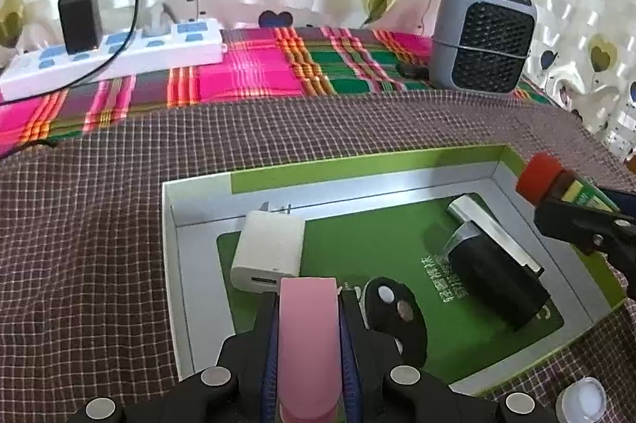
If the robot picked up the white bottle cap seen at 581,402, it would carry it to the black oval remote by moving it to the left in the frame.
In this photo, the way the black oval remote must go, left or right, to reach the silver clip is right.
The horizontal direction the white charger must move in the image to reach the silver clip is right.
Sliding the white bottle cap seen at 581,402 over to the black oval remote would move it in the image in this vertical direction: up.
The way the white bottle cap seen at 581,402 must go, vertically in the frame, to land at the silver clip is up.
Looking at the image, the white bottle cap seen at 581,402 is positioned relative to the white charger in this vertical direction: down.
